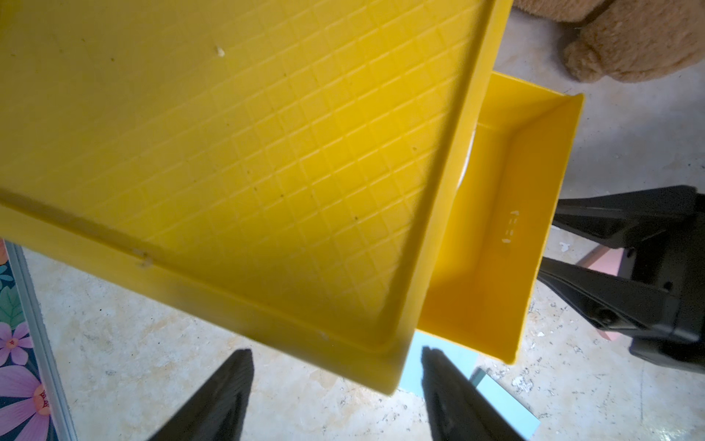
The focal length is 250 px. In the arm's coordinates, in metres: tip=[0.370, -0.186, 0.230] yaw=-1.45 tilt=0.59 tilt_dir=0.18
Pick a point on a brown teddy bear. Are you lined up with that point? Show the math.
Brown teddy bear: at (613, 51)
Spot straight below the gripper: (341, 361)
Gap right in the picture ≈ 0.283 m
Gap up in the picture ≈ 0.235 m
Picture right, in the arm's axes = (cos(yaw), sin(yaw)) = (cos(-1.45), sin(-1.45)) = (0.121, -0.993)
Picture up, in the arm's axes = (-sin(yaw), cos(yaw)) = (0.993, 0.121)
Move = gap right · picture right + gap up · picture up = 0.283 · (0.121, -0.993) + 0.235 · (0.993, 0.121) = (0.268, -0.253) m
New position = tip + move = (0.370, -0.186) + (0.268, -0.253) = (0.638, -0.439) m
Distance to move = √(0.268² + (-0.253)²) = 0.369 m
Lined up (within 0.02 m)? 0.369 ≥ 0.02, so no
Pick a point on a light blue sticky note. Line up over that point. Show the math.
Light blue sticky note: at (412, 380)
Spot straight below the gripper: (341, 361)
Gap right in the picture ≈ 0.075 m
Gap up in the picture ≈ -0.101 m
Picture right, in the arm's axes = (cos(yaw), sin(yaw)) = (cos(-1.45), sin(-1.45)) = (0.121, -0.993)
Picture up, in the arm's axes = (-sin(yaw), cos(yaw)) = (0.993, 0.121)
Move = gap right · picture right + gap up · picture up = 0.075 · (0.121, -0.993) + (-0.101) · (0.993, 0.121) = (-0.091, -0.087) m
New position = tip + move = (0.370, -0.186) + (-0.091, -0.087) = (0.279, -0.273) m
Distance to move = √((-0.091)² + (-0.087)²) = 0.126 m
Lined up before moving (within 0.02 m)? 0.126 ≥ 0.02, so no
